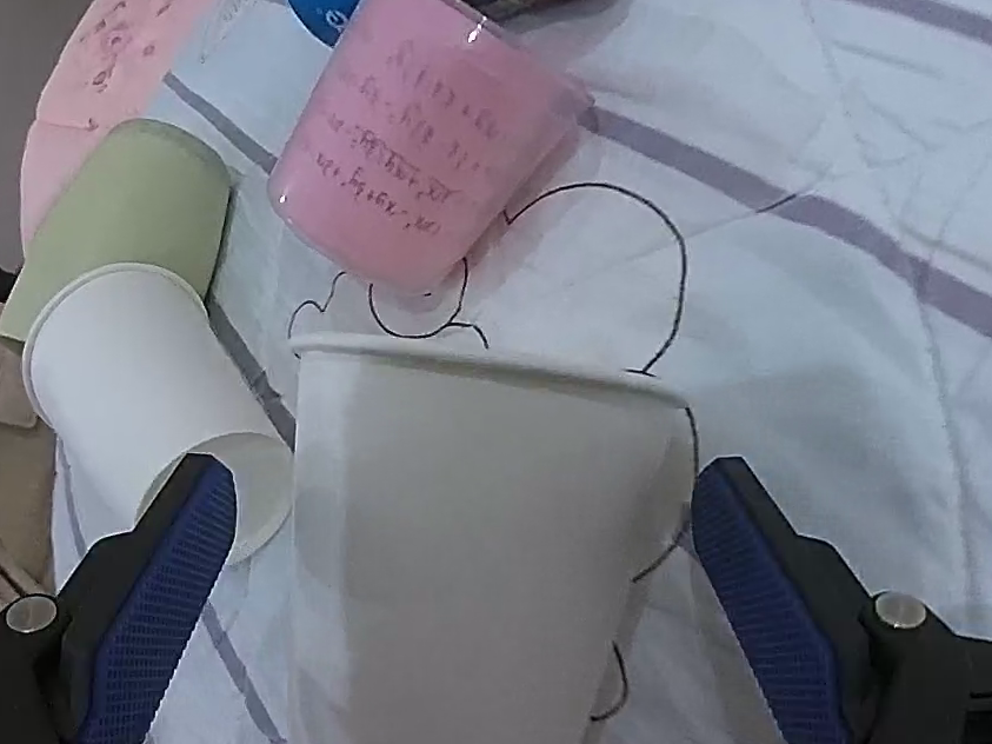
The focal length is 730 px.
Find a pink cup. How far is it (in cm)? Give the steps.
Position in the image: (430, 118)
Endpoints: (333, 261), (491, 24)
Size in pixels = √((491 − 333)² + (261 − 24)²) = 285 px
True size ≈ 6.6 cm
Distance from the camera = focal length × true size ÷ size in pixels = 730 × 6.6 ÷ 285 = 16.9 cm
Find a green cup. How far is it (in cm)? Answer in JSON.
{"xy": [150, 198], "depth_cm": 25.4}
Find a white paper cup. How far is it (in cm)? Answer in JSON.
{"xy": [130, 373], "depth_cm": 19.0}
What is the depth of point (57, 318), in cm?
20.8
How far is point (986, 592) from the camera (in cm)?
9.0
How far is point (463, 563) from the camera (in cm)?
10.6
